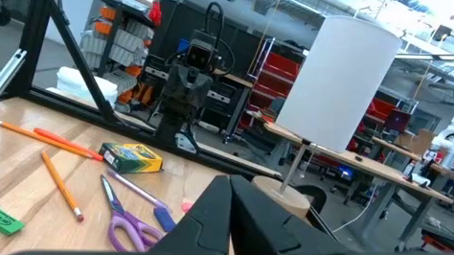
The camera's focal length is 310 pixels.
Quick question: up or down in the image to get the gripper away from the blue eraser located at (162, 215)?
up

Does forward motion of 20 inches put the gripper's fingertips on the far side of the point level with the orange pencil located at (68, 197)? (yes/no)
Yes

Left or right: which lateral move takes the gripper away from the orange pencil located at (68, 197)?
right

